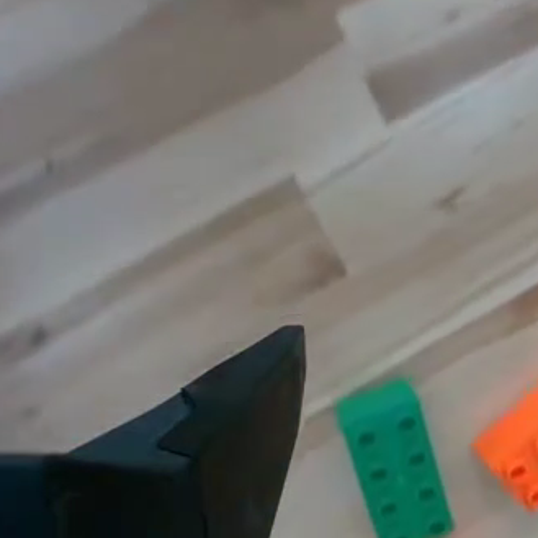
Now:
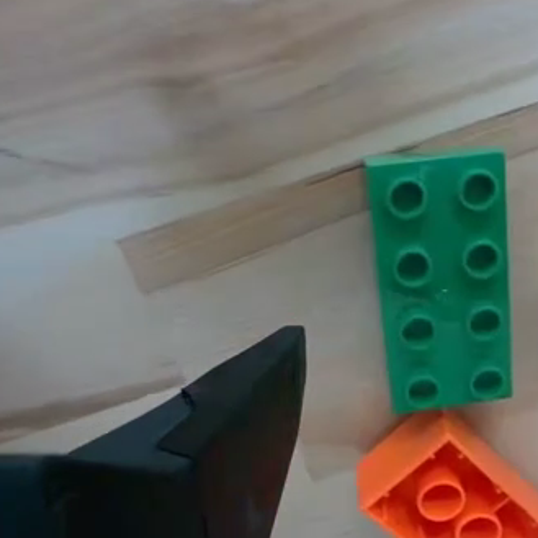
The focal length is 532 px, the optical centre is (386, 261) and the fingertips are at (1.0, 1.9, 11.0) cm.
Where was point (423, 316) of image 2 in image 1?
[389, 500]
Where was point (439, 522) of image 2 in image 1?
out of view
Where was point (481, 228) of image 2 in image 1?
[412, 444]
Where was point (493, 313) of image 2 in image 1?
[429, 488]
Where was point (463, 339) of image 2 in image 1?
[416, 507]
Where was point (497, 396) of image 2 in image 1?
[444, 534]
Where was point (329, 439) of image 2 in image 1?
out of view
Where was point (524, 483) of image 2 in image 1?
out of view
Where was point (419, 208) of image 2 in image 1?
[374, 444]
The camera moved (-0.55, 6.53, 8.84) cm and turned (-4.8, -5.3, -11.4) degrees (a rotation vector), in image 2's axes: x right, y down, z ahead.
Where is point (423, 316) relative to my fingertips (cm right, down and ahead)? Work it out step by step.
Match in image 1: (389, 500)
Lens distortion: small
With the camera's turn undone = (389, 500) rotated by (4.8, 5.3, 11.4) degrees = (396, 450)
Disparity in y = 450 - 316 = 134 px
Pixels from centre = 450 - 261 = 189 px
Depth = (focal length * move down - pixels from centre * move ahead) / disparity = (532 * 6.53 - 189 * 8.84) / 134 = (3473.96 - 1670.76) / 134 = 1803.2 / 134 = 13.5 cm
Right of the camera = (x - centre x) * depth / focal length = (423 - 386) * 13.5 / 532 = 0.9 cm
Down from the camera = (y - centre y) * depth / focal length = (316 - 261) * 13.5 / 532 = 1.4 cm
Offset = (right, down, depth) - fingertips = (0.9, 1.4, 13.5) - (1.0, 1.9, 11.0) = (-0.1, -0.5, 2.5) cm
Between the fingers? no
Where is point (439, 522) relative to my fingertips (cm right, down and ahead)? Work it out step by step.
Match in image 1: out of view, so can't triangulate
Depth ≈ 15.0 cm
Right of the camera = (x - centre x) * depth / focal length = (439 - 386) * 15.0 / 532 = 1.5 cm
Down from the camera = (y - centre y) * depth / focal length = (522 - 261) * 15.0 / 532 = 7.4 cm
Offset = (right, down, depth) - fingertips = (1.5, 7.4, 15.0) - (1.0, 1.9, 11.0) = (0.5, 5.5, 4.0) cm
Between the fingers? no
